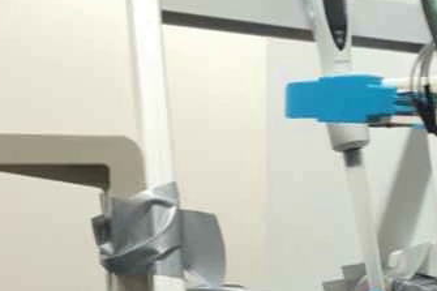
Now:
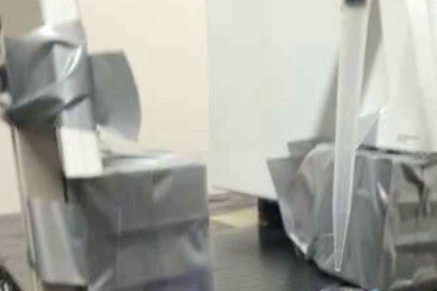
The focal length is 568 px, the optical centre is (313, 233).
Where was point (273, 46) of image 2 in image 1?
[328, 177]
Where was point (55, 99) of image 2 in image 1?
[151, 251]
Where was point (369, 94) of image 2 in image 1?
[420, 227]
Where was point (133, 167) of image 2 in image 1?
out of view
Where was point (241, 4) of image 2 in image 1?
[300, 140]
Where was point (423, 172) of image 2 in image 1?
out of view
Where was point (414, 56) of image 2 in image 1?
out of view
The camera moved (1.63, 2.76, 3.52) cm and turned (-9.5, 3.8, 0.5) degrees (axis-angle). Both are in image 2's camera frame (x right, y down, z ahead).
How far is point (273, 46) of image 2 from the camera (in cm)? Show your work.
Match in image 1: (328, 177)
Lens distortion: small
Without the rotation = (328, 177) rotated by (9.5, -3.8, -0.5) degrees = (289, 79)
Parallax in y = 79 − 46 = 33 px
Pixels from centre = 79 − 233 = -154 px
Depth = (focal length × move down − pixels from centre × move ahead) / parallax = (568 × 2.76 − (-154) × 3.52) / 33 = (1567.68 − (-542.08)) / 33 = 2109.76 / 33 = 63.9 cm
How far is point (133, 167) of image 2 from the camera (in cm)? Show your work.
Match in image 1: out of view, so can't triangulate
Depth by eye ≈ 37.4 cm
